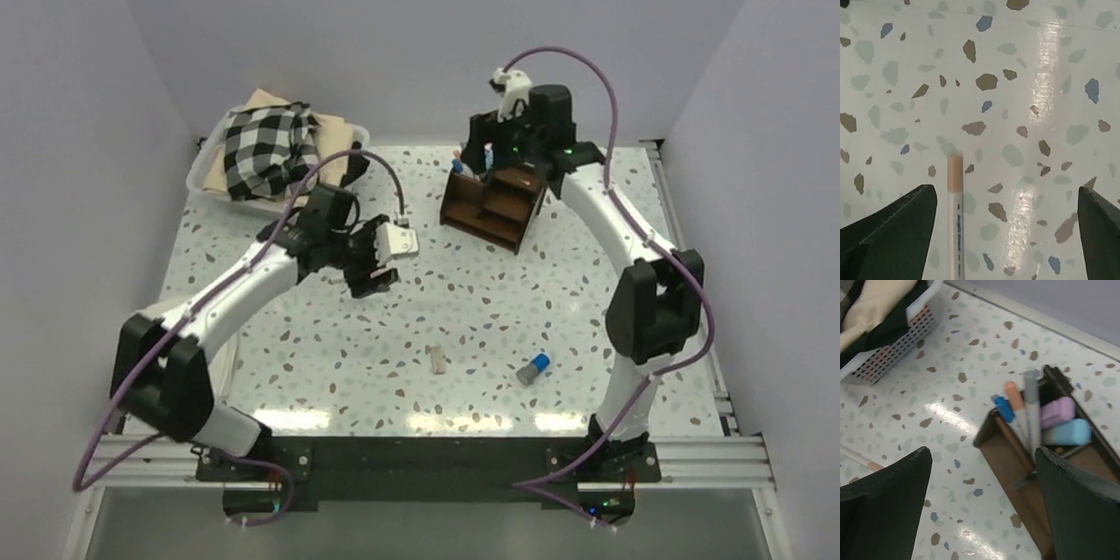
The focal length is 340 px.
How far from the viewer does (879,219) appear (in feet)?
0.345

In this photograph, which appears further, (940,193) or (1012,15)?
(940,193)

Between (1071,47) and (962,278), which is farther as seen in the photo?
(962,278)

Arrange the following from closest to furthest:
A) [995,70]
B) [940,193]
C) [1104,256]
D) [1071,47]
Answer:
1. [1104,256]
2. [1071,47]
3. [995,70]
4. [940,193]

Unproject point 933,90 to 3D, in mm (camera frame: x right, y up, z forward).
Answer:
(-40, 44, 302)

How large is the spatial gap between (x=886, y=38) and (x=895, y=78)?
0.123 feet

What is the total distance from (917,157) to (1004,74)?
108mm

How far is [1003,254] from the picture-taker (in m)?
0.290

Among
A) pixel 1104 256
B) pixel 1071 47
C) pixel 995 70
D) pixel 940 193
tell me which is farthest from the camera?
pixel 940 193

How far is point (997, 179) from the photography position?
28.9 cm

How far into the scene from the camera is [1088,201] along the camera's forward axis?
0.395ft

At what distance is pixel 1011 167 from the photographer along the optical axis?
28.4 cm

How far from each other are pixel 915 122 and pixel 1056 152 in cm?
12.8

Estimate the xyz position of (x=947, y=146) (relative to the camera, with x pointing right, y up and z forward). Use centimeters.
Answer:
(-2.8, -0.6, 30.1)

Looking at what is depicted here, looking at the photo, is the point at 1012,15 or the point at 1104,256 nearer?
the point at 1104,256

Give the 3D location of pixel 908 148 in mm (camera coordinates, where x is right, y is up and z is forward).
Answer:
(-64, -7, 312)

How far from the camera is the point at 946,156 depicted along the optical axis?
0.302 m

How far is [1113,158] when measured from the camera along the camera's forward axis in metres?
0.258

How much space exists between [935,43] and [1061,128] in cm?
13.3

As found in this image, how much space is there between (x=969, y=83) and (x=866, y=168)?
126 mm

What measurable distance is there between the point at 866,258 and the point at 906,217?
2.9cm

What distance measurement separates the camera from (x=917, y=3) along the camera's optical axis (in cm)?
30.3

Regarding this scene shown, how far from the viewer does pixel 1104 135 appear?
260 millimetres
